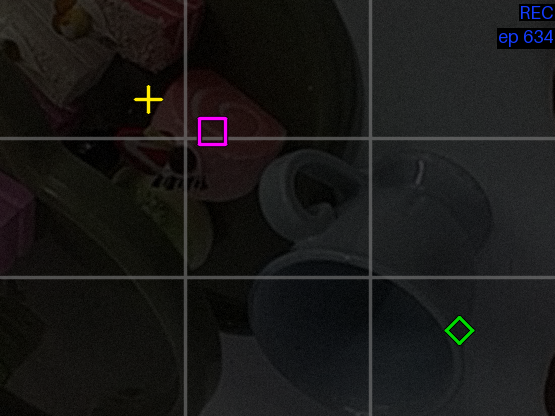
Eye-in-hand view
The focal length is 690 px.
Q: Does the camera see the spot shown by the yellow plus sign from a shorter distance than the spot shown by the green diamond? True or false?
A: false
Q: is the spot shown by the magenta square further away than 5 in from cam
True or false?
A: true
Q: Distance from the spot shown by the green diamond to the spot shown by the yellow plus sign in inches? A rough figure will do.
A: My estimate is 8 in.
